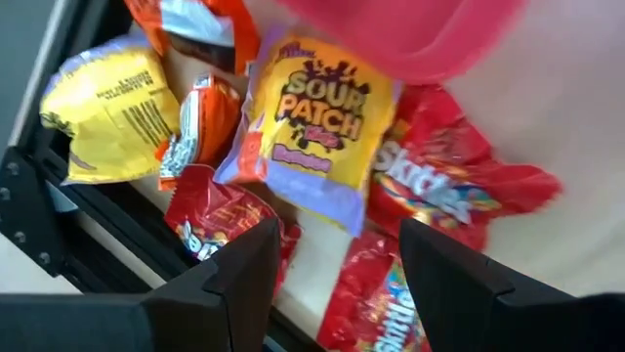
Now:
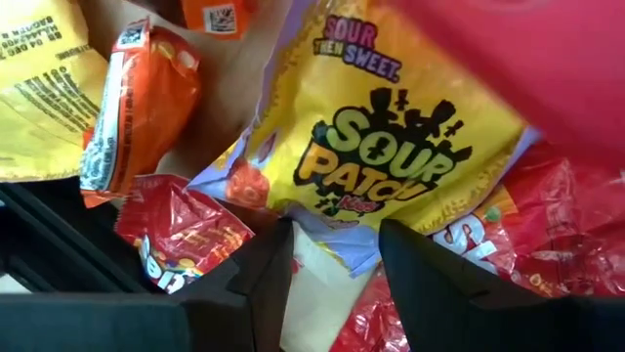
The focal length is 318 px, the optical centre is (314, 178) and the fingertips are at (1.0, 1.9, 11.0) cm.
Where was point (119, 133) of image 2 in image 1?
[199, 136]
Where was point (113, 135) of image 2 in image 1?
[195, 137]
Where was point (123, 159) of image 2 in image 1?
[200, 152]
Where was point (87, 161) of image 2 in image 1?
[178, 154]
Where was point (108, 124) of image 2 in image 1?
[192, 131]
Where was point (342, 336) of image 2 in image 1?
[337, 291]
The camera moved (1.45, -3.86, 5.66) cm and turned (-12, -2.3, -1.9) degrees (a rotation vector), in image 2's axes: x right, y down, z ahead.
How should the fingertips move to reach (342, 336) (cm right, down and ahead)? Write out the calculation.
In image 1: (337, 291)
Lens distortion: small
Corrected for the turn = (337, 291) rotated by (12, 2.3, 1.9) degrees = (346, 221)
Parallax in y = 221 − 336 = -115 px
Pixels from centre = 221 − 178 = 43 px
Depth = (focal length × move down − pixels from centre × move ahead) ÷ parallax = (318 × (-3.86) − 43 × 5.66) ÷ (-115) = (-1227.48 − 243.38) ÷ (-115) = -1470.86 ÷ (-115) = 12.8 cm
Right of the camera = (x − centre x) × depth ÷ focal length = (342 − 314) × 12.8 ÷ 318 = 1.1 cm
Down from the camera = (y − centre y) × depth ÷ focal length = (336 − 178) × 12.8 ÷ 318 = 6.4 cm
From the fingertips = (right, down, depth) − fingertips = (1.1, 6.4, 12.8) − (1.0, 1.9, 11.0) = (0.1, 4.5, 1.8) cm
Between the fingers? no
